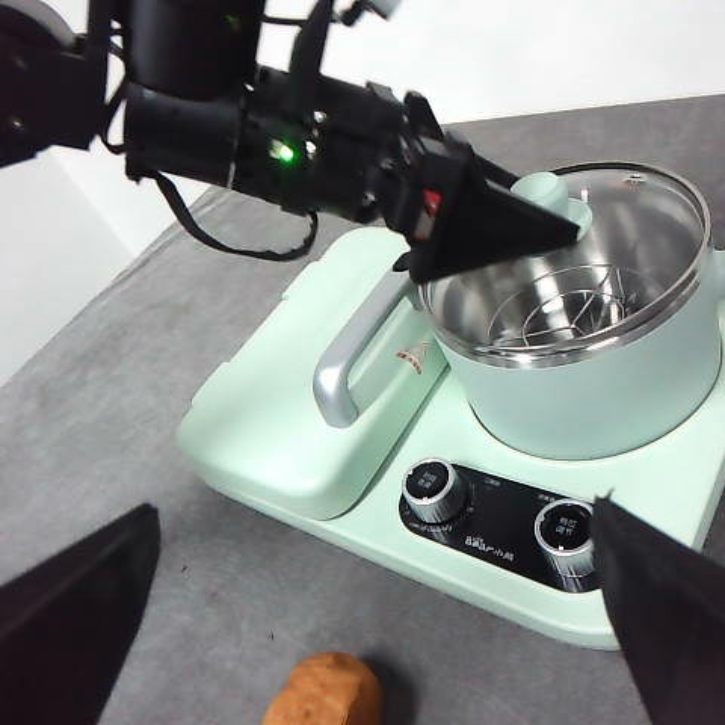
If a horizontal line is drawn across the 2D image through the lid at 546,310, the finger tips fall below it.
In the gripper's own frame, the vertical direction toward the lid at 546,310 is down.
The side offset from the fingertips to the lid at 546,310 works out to 10.3 cm right.
